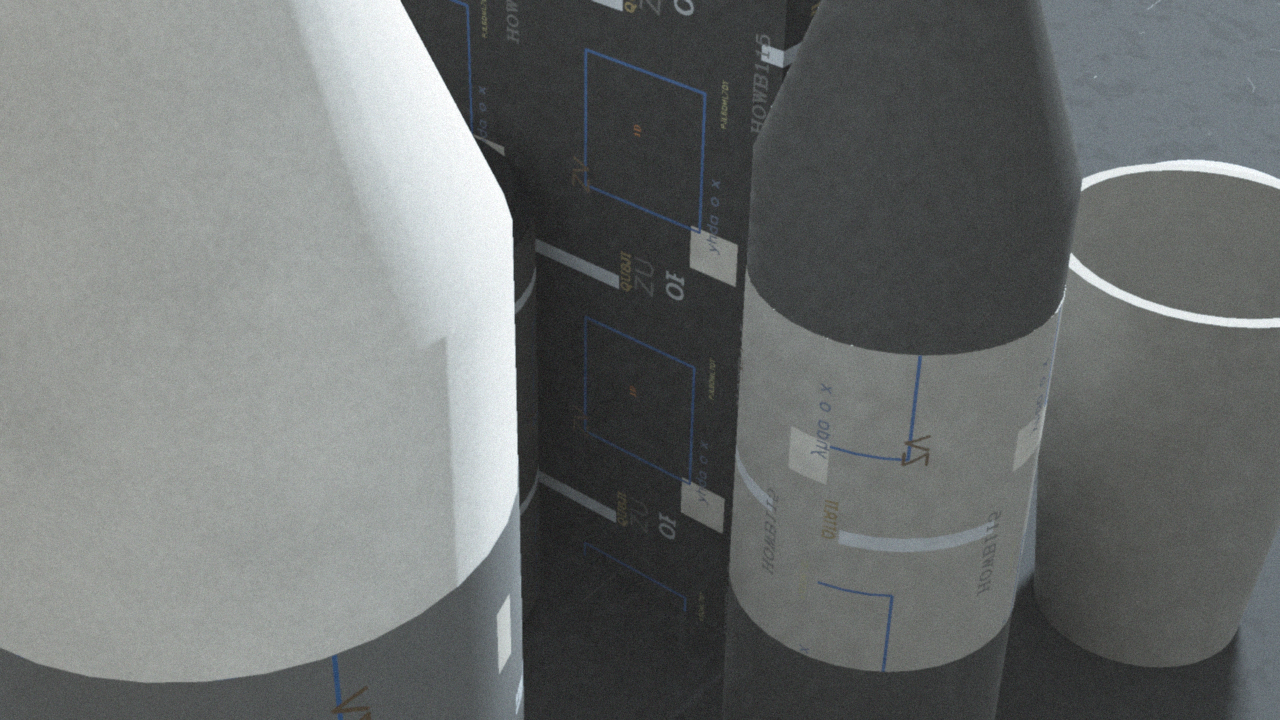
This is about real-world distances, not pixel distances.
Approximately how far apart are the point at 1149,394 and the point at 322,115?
241 millimetres

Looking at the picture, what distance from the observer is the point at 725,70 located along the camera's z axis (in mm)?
372

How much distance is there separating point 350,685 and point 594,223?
20.5cm

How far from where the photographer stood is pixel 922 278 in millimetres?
329

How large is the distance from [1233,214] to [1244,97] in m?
0.280

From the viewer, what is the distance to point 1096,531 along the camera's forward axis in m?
0.422

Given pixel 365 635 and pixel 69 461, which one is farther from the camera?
pixel 365 635

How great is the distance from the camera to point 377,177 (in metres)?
0.203

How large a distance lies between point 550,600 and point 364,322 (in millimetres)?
261

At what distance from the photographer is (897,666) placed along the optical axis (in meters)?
0.378

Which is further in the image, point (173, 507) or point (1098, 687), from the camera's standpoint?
point (1098, 687)

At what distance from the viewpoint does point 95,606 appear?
0.687ft

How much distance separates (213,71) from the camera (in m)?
0.191

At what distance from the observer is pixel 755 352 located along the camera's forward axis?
0.360 meters

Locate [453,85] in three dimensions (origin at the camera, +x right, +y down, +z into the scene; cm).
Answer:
(-4.2, -6.1, 42.6)

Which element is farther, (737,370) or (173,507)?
(737,370)

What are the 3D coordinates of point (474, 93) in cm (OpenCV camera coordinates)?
(-3.7, -5.9, 42.3)

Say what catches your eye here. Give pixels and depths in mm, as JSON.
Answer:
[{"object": "cup", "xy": [1162, 414], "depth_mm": 394}]
